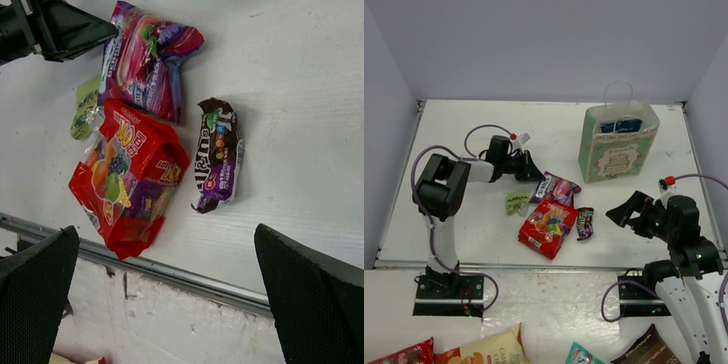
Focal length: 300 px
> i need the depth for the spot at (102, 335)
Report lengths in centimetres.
47.4 cm
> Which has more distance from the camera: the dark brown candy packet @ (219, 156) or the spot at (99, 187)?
the spot at (99, 187)
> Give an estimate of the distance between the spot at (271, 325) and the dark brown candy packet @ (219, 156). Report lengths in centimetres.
17.1 cm
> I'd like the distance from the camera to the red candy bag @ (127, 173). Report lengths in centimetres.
32.7 cm
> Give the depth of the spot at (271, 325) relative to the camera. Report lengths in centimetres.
28.5 cm
